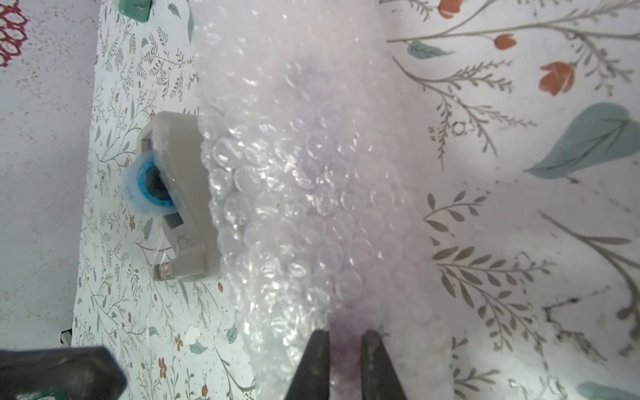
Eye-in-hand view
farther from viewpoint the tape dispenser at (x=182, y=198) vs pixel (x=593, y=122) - The tape dispenser at (x=182, y=198).
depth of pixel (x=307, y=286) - 0.107 m.
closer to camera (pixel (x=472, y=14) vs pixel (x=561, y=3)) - Pixel (x=561, y=3).
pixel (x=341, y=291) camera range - 0.105 m.
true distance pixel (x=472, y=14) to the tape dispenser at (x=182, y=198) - 0.198 m.
